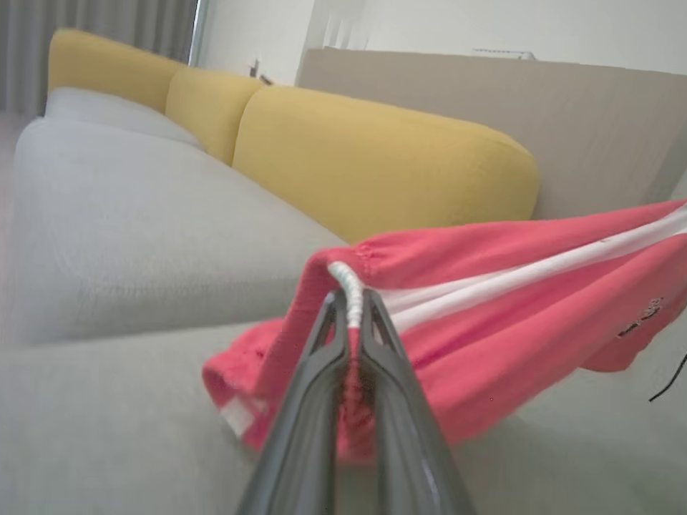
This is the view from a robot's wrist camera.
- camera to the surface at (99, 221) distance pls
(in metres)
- Looks like 0.491 metres.
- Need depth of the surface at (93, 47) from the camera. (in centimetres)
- It's roughly 204.9 centimetres from the lens.
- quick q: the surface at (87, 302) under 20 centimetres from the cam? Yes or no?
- no
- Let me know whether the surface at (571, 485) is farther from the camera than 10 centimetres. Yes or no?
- yes
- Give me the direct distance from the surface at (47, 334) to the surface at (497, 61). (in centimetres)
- The distance is about 112.2 centimetres.
